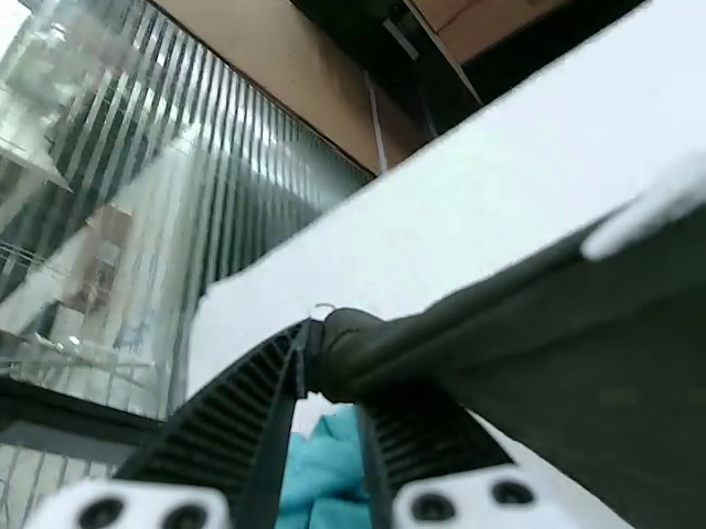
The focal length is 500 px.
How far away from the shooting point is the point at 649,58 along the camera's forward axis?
1.350 feet

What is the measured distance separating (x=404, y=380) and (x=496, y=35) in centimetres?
141.2

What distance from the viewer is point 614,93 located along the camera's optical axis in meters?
0.418

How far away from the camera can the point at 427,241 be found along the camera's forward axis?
47.7cm

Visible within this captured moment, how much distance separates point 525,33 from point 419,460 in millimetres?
1448

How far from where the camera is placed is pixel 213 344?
64.2 centimetres

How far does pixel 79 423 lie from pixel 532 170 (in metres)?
0.513

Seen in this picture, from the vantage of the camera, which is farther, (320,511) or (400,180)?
(400,180)

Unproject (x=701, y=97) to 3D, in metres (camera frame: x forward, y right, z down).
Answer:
(0.365, 0.256, -0.123)

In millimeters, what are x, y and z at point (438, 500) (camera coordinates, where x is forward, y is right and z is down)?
(74, 13, 35)

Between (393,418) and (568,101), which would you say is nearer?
(393,418)

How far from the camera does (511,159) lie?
45.7 cm

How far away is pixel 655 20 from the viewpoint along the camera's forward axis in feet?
1.395

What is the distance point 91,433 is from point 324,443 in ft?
0.989

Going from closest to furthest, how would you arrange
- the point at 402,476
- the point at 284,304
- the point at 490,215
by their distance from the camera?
the point at 402,476
the point at 490,215
the point at 284,304

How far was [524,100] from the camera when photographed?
1.580ft

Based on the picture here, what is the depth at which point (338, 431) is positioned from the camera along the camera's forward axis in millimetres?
399
